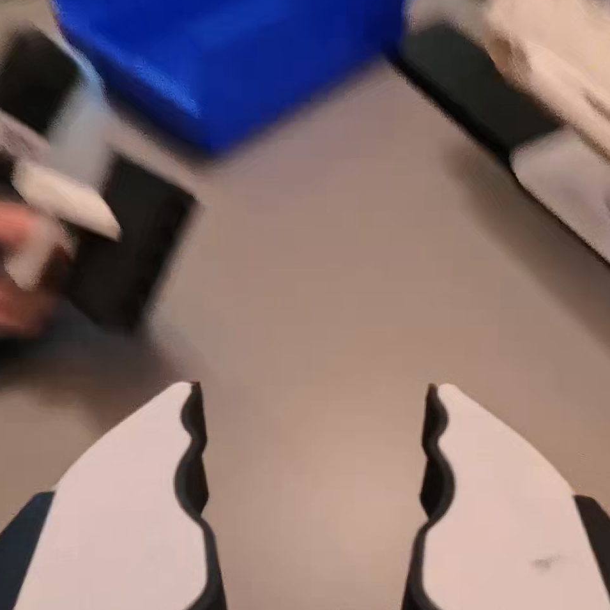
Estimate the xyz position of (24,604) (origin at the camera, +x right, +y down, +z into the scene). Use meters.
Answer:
(-0.039, 0.041, 0.064)

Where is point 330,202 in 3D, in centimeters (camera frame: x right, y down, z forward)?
(2.4, -8.4, 48.5)

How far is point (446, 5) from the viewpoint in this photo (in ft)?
2.316

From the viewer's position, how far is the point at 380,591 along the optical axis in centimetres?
26.9

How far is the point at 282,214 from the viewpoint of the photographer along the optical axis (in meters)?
0.473

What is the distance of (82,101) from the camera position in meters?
0.570

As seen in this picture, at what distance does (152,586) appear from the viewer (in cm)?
6.7

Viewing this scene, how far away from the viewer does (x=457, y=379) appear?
366 mm

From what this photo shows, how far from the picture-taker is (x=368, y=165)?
0.518 m

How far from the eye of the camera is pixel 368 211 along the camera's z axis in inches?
18.84

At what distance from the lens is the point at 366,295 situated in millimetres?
416

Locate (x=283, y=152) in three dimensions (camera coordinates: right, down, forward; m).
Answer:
(-0.019, -0.135, 0.526)

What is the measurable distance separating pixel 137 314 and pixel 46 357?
0.134m
